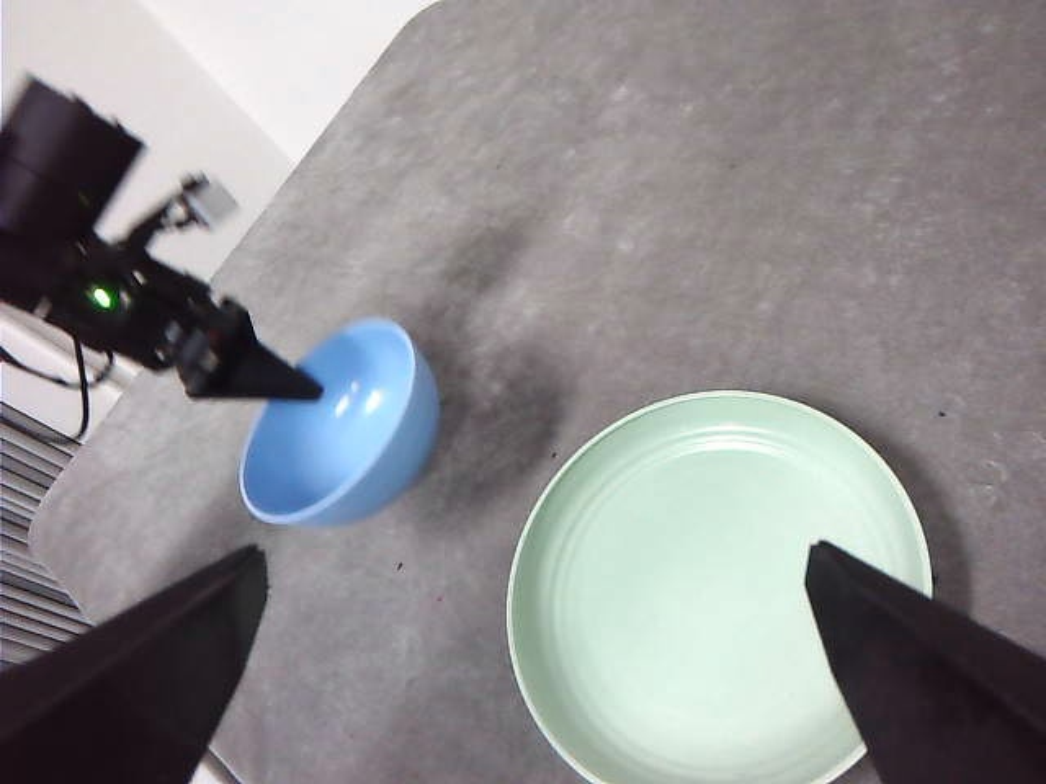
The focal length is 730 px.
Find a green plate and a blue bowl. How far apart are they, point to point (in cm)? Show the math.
Green plate: pixel (670, 662), depth ≈ 34.7 cm
Blue bowl: pixel (324, 461), depth ≈ 49.4 cm
Offset in the image plane ≈ 22.0 cm
Depth offset = 49.4 - 34.7 = 14.7 cm
Distance = sqrt(offset in the image plane^2 + depth offset^2) = sqrt(22.0^2 + 14.7^2) = 26.5 cm
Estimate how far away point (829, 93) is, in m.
0.506
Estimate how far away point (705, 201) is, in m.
0.509
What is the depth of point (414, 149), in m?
0.759
